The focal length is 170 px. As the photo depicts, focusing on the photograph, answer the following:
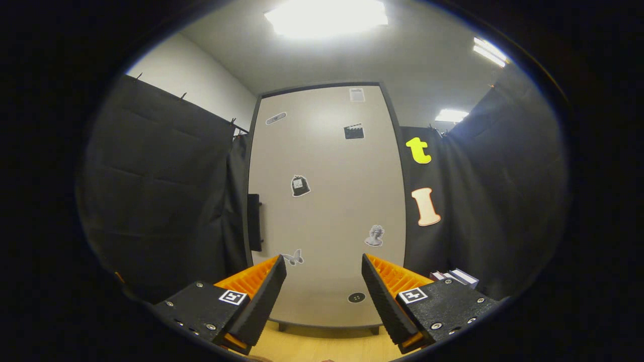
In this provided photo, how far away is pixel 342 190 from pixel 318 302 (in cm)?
36.7

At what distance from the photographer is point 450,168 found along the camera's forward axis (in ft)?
2.52

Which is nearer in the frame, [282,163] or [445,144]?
[282,163]

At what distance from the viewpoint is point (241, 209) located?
1186mm

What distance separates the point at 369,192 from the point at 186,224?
120.0 cm

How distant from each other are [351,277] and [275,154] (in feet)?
1.35

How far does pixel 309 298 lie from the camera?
344mm

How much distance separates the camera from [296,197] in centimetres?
38.2

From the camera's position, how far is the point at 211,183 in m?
1.13

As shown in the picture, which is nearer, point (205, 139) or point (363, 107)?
point (363, 107)

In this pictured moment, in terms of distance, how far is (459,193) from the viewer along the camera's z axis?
0.67m

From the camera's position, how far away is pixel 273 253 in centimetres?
38.2

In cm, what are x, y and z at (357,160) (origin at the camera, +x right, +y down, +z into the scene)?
(8.1, -6.2, 35.7)

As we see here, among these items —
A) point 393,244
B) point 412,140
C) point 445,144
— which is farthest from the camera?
point 412,140

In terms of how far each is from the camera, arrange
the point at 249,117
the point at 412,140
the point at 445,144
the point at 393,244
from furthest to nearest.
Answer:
the point at 249,117, the point at 412,140, the point at 445,144, the point at 393,244

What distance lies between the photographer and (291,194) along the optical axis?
38.7 centimetres

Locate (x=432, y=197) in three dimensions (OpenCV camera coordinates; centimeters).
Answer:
(78.5, 10.6, 93.8)

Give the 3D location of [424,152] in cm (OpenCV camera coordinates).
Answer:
(84.9, -30.5, 110.5)

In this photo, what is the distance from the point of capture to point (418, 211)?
1.05 metres

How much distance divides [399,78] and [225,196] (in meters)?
2.87

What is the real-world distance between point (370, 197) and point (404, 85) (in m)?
2.68

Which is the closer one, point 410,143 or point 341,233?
point 341,233

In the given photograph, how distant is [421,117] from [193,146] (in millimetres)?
3680
